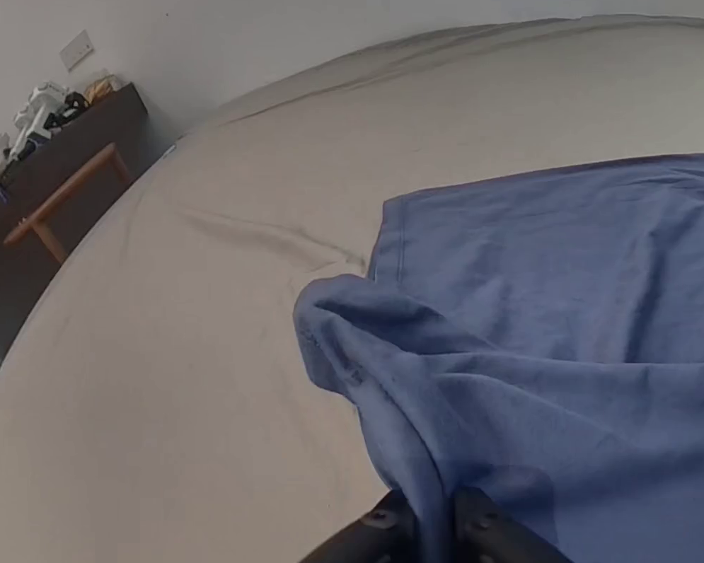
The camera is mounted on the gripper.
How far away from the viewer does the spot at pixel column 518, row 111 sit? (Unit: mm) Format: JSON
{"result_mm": 481}
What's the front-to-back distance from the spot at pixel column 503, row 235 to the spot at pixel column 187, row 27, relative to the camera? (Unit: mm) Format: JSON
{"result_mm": 817}
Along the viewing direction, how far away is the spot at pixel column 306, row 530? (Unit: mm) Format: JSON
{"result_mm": 196}
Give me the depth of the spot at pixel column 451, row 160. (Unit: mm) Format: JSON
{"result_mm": 430}
